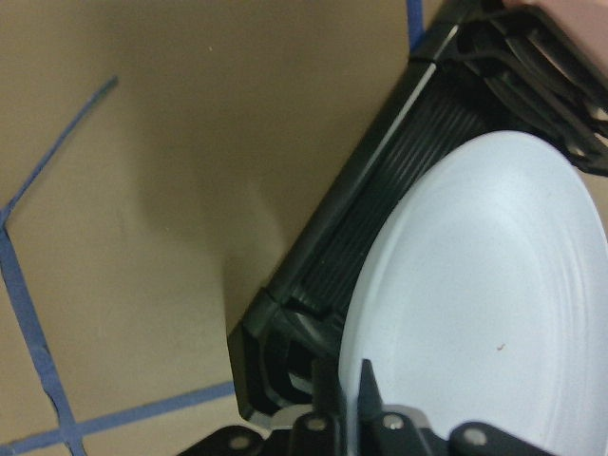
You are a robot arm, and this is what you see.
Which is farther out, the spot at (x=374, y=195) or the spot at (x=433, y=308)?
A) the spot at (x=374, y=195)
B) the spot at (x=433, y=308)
A
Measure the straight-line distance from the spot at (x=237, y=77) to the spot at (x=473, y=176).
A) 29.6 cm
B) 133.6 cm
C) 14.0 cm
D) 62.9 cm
C
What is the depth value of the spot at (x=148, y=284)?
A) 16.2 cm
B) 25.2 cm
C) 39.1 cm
B
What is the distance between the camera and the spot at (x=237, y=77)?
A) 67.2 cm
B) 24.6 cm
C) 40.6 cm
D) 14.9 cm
B
